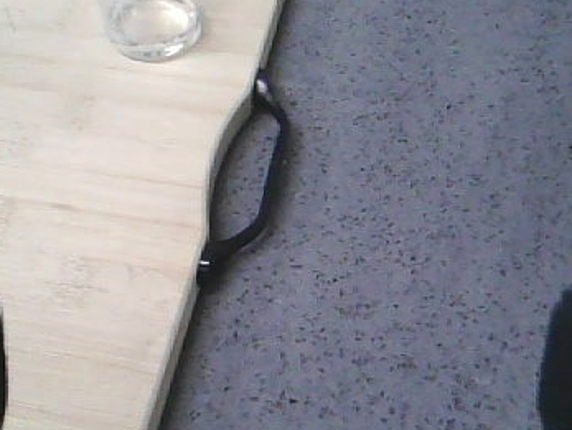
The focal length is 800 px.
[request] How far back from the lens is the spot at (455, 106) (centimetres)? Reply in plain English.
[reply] The spot at (455, 106) lies at roughly 37.5 cm from the camera.
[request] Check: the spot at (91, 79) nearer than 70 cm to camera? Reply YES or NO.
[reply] YES
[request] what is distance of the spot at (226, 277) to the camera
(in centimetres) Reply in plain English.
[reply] The range from the camera to the spot at (226, 277) is 32.1 cm.
